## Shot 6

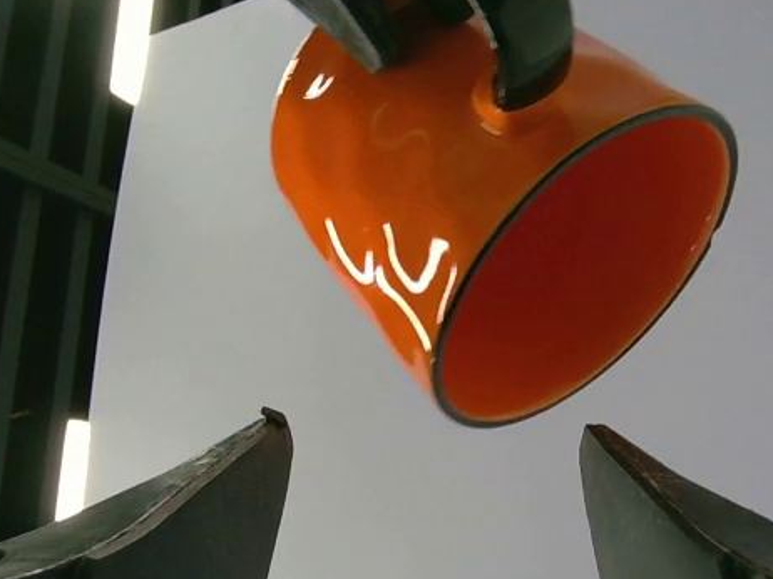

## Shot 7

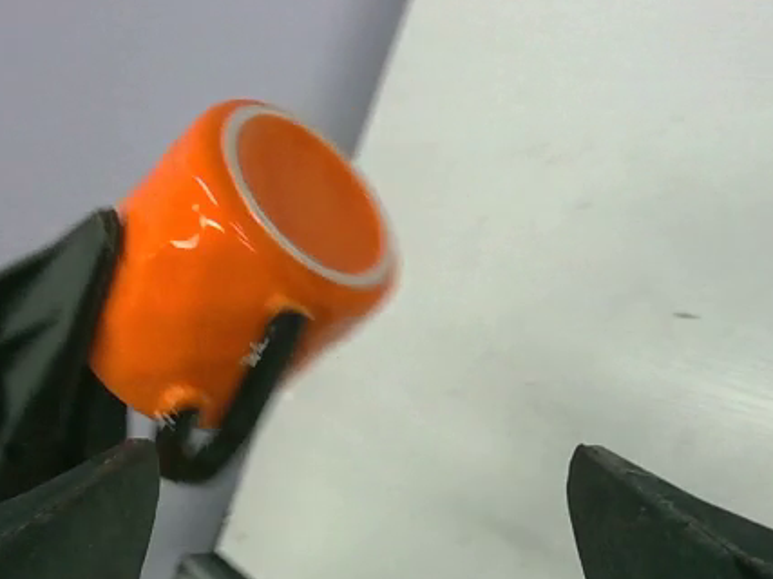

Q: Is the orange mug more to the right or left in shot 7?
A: Left
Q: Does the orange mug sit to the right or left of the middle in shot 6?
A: Right
